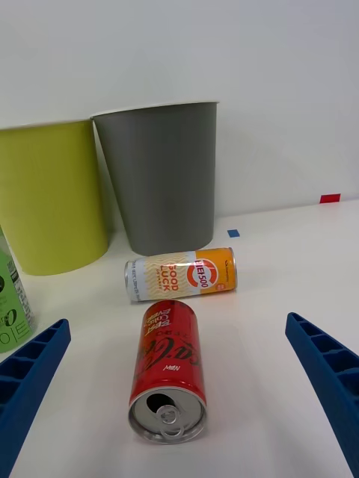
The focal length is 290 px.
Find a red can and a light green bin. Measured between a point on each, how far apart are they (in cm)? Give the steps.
Red can: pixel (167, 368), depth ≈ 19.5 cm
Light green bin: pixel (51, 197), depth ≈ 43.1 cm
Gap in the image plane ≈ 23.4 cm
Depth gap = 43.1 - 19.5 = 23.6 cm
Total distance = sqrt(gap in the image plane^2 + depth gap^2) = sqrt(23.4^2 + 23.6^2) = 33.2 cm
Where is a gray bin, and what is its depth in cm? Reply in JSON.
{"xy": [161, 175], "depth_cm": 43.1}
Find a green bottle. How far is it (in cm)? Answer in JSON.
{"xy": [11, 302], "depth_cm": 30.6}
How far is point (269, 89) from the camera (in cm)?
54.5
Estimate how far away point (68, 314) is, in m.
0.367
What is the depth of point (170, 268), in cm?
34.6
